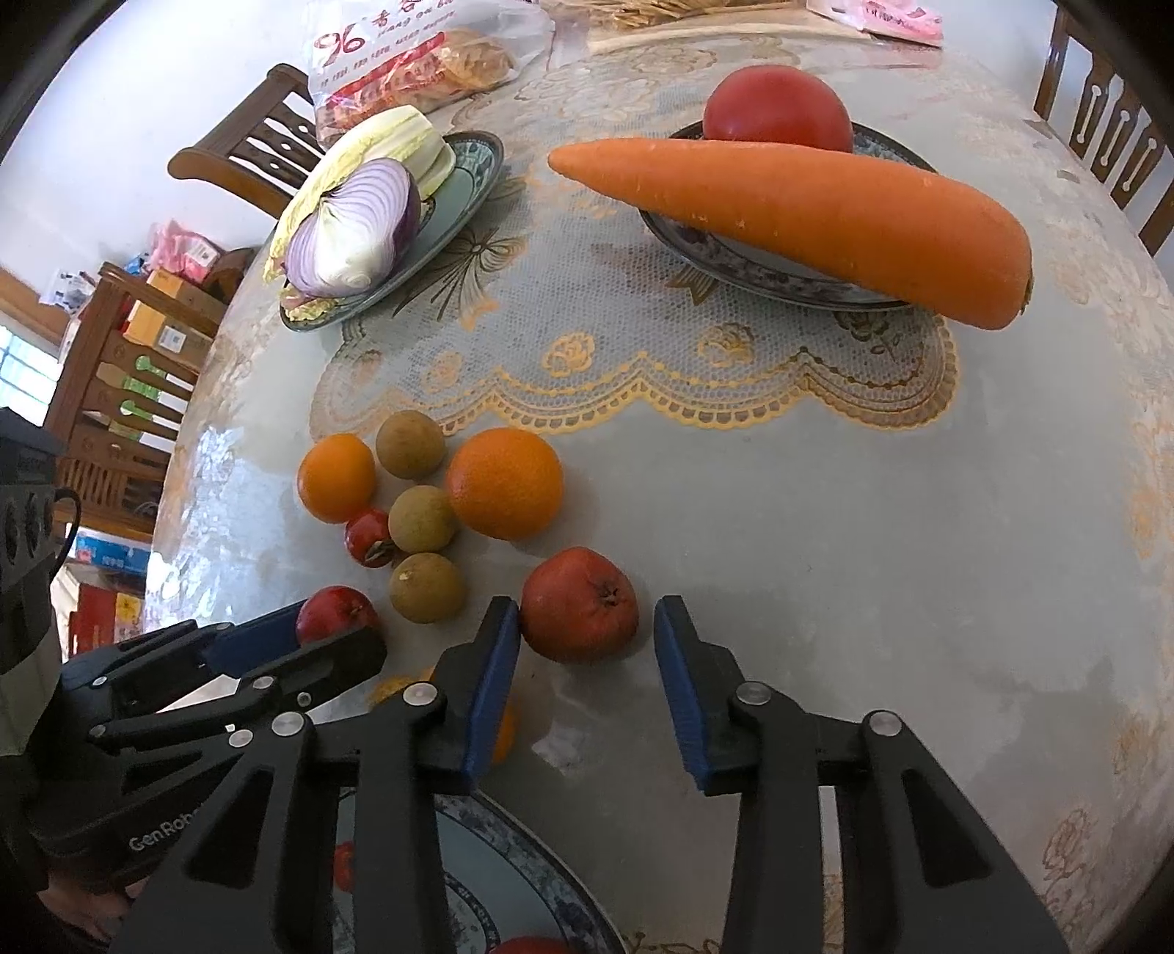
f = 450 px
From the camera's view, which of the two is not the leftmost: the larger red-orange fruit at <580, 614> or the tomato at <368, 541>? the larger red-orange fruit
Reading the photo right to left like a line of Arabic text, do you come to the blue-patterned plate at <772, 276> after or before the photo's centre? before
From the camera's viewpoint, would 'go left of the tomato at <368, 541>' be a good hint for finding the larger red-orange fruit at <580, 614>? no
